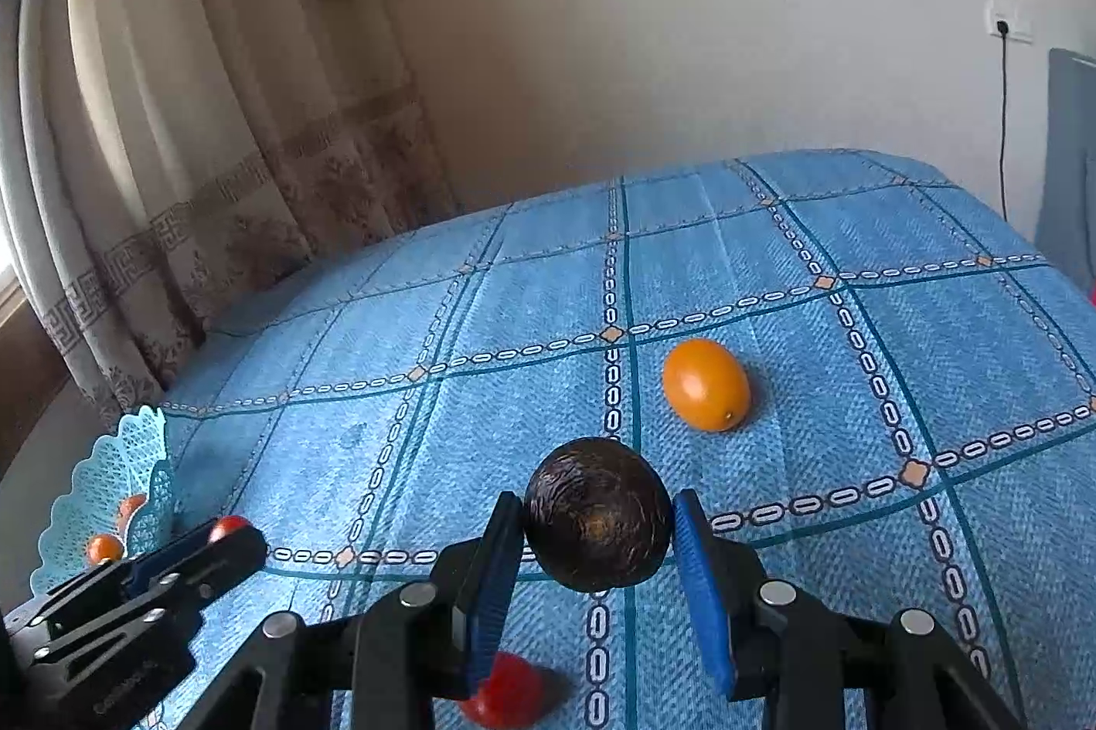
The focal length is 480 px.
**Which of the small orange fruit @ x=707, y=390 or the dark brown wrinkled fruit @ x=595, y=501 would a ball rolled straight from the camera at constant speed take longer to hit, if aimed at each in turn?**
the small orange fruit

**After rotating the image 180 degrees, would the small orange fruit @ x=707, y=390 be shown lower than the dark brown wrinkled fruit @ x=595, y=501?**
yes

**Making a two-panel strip of the small orange fruit @ x=707, y=390 and the red cherry tomato @ x=509, y=701 arranged as they are in the photo, which panel goes on the left, the red cherry tomato @ x=509, y=701 or the small orange fruit @ x=707, y=390?**
the red cherry tomato

